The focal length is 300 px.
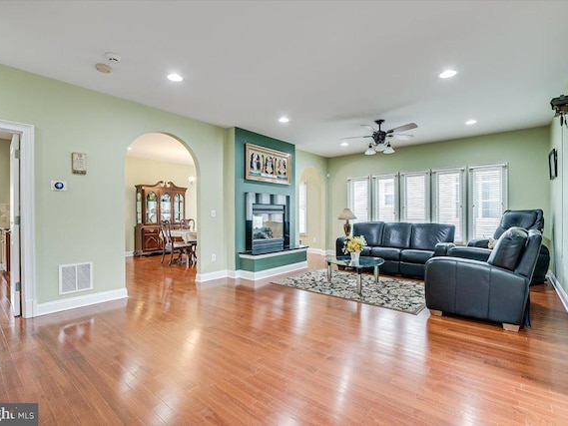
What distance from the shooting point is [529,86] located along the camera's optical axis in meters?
3.76

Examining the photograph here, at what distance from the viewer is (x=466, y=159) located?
20.8 ft

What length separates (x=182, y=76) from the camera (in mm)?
3519

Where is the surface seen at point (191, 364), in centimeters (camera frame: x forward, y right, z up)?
(238, -74, -120)

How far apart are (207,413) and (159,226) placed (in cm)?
732

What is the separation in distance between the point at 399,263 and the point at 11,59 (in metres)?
6.07

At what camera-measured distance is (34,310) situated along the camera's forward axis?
11.4 ft

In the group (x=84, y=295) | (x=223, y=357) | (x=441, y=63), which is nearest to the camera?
(x=223, y=357)

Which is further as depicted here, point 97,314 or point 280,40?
point 97,314

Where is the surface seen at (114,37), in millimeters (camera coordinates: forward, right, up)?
(2743, -1543, 1600)

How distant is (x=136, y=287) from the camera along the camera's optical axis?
15.9ft

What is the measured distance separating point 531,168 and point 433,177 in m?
1.72

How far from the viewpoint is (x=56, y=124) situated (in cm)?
364

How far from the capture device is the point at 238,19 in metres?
2.47

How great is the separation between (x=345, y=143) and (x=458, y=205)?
2.80 meters

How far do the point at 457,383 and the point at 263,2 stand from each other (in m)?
3.11

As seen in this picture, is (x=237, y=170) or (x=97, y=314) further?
(x=237, y=170)

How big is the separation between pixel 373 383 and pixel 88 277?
367cm

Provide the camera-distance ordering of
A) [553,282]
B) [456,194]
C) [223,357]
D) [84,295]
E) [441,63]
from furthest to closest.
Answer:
[456,194] > [553,282] > [84,295] > [441,63] > [223,357]

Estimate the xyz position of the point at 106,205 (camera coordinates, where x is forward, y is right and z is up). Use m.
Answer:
(4.08, -2.40, 0.11)

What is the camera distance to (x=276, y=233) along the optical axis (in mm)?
6590

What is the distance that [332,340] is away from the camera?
2808 millimetres
